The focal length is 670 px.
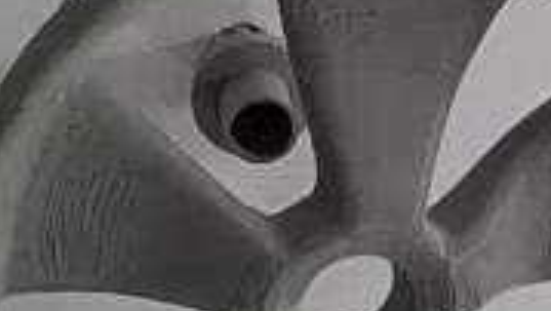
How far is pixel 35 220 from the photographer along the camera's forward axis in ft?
0.71

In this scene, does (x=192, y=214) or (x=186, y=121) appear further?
(x=186, y=121)

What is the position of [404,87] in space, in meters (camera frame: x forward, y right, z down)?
(0.238, 0.044, -0.024)

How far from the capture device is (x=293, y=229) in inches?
9.32

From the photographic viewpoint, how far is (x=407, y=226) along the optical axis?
0.781 feet

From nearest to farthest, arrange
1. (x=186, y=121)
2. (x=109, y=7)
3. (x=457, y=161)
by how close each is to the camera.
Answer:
(x=109, y=7), (x=186, y=121), (x=457, y=161)

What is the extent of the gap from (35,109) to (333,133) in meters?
0.10

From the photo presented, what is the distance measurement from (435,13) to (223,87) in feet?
0.43

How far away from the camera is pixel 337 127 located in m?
0.23

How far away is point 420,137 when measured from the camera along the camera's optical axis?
0.785 ft

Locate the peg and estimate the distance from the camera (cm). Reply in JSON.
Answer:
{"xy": [253, 90], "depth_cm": 32.2}

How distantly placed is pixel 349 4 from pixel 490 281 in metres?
0.12

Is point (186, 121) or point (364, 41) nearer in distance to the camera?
point (364, 41)

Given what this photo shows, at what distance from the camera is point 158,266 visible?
0.23 meters

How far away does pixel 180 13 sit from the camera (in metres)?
0.42

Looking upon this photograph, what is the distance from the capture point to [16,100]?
0.19 meters

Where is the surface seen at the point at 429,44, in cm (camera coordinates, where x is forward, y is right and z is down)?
(23.7, 5.2, -3.9)

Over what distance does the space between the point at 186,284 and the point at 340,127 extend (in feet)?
0.25
